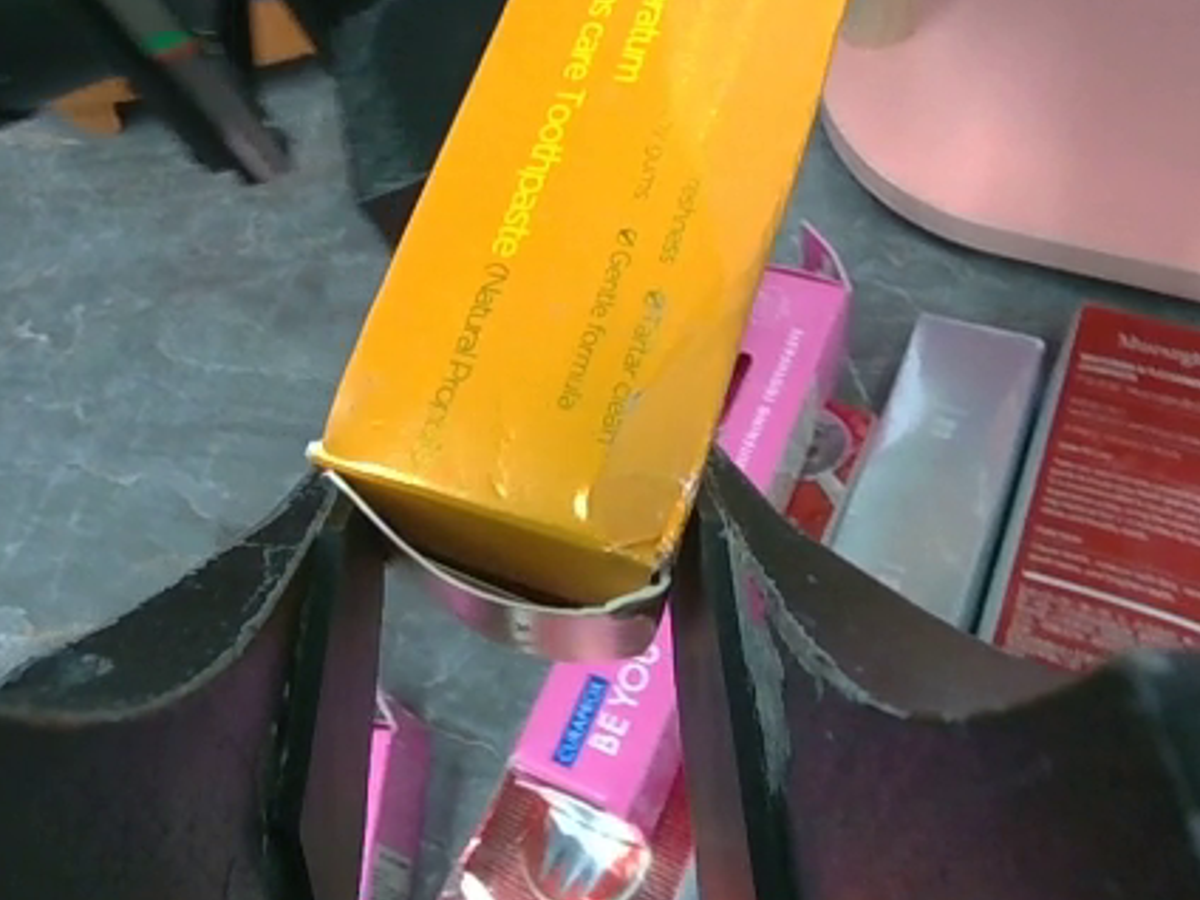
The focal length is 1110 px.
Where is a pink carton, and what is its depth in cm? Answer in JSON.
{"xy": [400, 740], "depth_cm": 32.1}
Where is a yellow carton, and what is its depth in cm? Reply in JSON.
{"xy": [539, 372], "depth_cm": 11.4}
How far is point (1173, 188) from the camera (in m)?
0.370
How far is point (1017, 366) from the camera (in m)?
0.327
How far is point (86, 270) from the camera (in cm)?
50.6
